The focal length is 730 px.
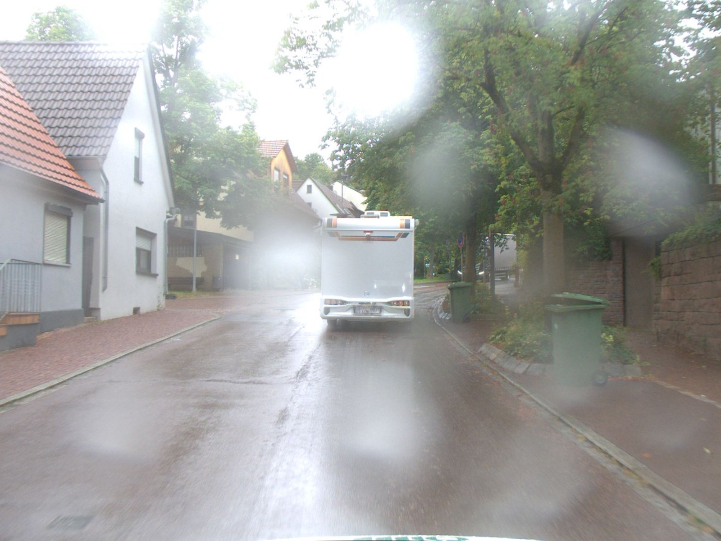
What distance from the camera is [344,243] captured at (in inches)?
666

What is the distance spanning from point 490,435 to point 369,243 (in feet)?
34.7

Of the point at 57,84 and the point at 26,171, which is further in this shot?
the point at 57,84

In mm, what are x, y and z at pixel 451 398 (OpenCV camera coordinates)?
(1068, 1437, 8553)

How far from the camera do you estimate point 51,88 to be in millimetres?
18923

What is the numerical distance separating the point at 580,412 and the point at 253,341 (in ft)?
27.4

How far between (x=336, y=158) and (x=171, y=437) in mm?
14707

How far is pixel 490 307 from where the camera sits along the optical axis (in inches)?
823

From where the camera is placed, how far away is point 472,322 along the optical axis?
2004cm

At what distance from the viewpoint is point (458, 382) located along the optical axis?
9.89 meters

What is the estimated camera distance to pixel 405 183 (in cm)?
2464

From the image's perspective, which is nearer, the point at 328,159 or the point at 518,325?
the point at 518,325

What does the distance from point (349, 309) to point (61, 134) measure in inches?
318

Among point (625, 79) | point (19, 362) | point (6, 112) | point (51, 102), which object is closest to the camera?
point (625, 79)

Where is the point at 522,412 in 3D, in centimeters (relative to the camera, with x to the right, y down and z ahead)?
(176, 147, 786)

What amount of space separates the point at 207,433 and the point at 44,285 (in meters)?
9.30

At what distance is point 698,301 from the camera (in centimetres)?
1245

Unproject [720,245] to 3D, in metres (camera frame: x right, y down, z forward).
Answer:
(5.78, -0.38, 11.57)

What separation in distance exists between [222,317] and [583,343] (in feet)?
45.0

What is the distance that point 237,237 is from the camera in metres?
40.1

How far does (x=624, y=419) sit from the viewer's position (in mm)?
7310

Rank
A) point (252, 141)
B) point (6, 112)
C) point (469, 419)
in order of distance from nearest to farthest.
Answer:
point (469, 419) < point (6, 112) < point (252, 141)

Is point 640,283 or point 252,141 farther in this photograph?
point 252,141
